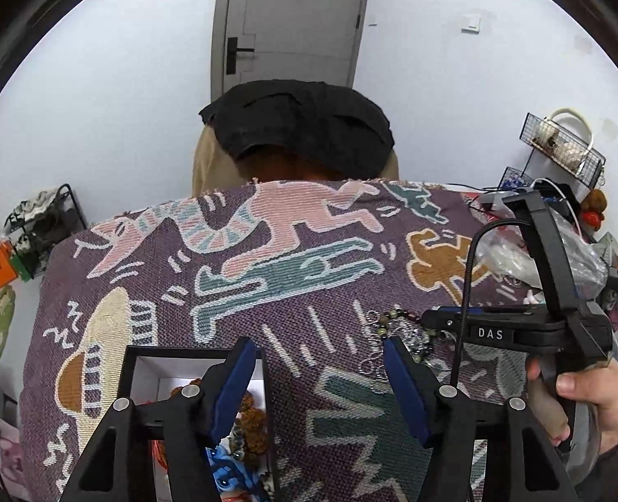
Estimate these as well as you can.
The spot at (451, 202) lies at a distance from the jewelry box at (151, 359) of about 53.6cm.
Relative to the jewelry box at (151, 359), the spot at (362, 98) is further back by 45.2cm.
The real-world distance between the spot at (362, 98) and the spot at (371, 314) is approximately 60.9cm.
